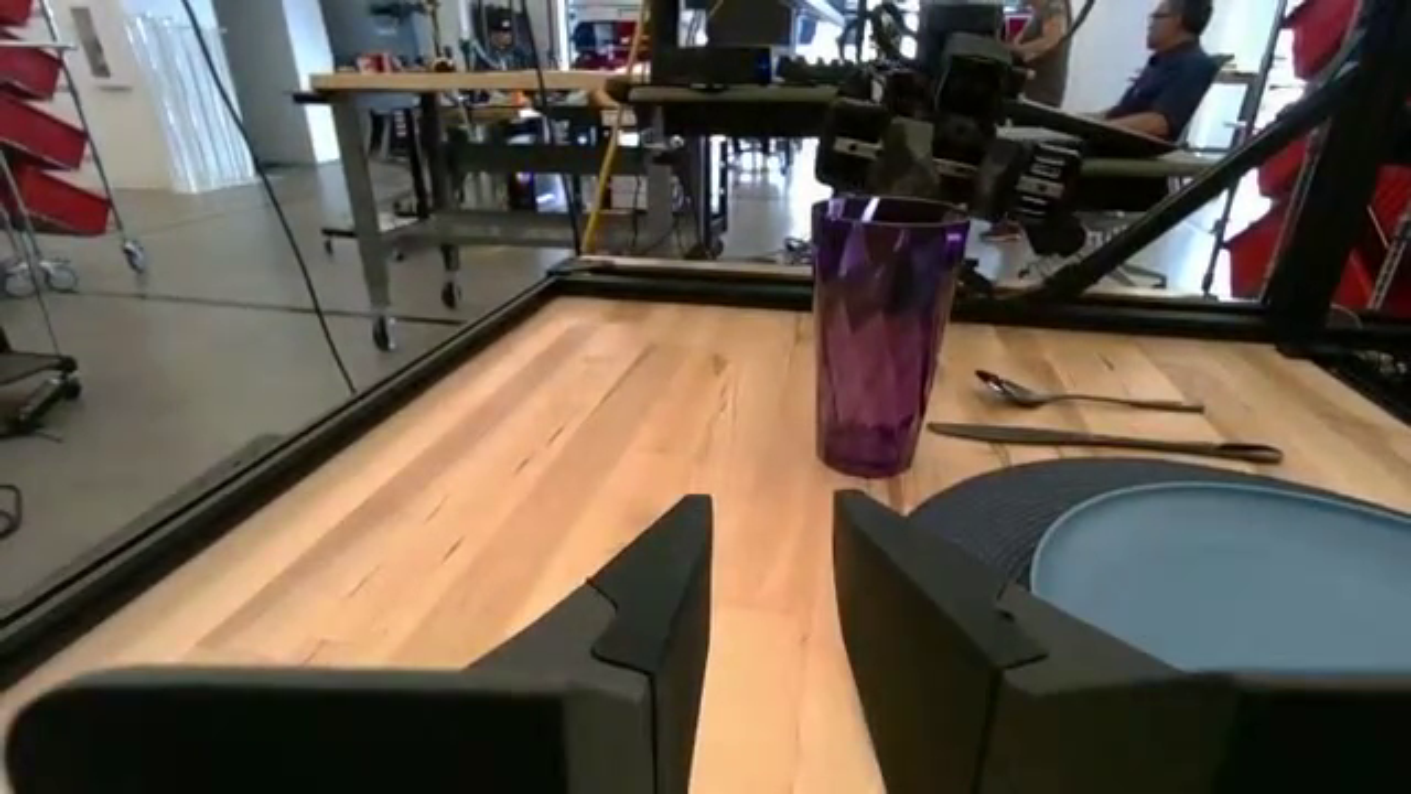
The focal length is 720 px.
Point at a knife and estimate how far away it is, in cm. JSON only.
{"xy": [997, 433], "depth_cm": 49.5}
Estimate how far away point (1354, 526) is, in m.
0.376
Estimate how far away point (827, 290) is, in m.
0.406
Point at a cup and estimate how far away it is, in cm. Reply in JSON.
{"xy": [889, 241], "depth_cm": 37.2}
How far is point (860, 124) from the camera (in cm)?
53.1
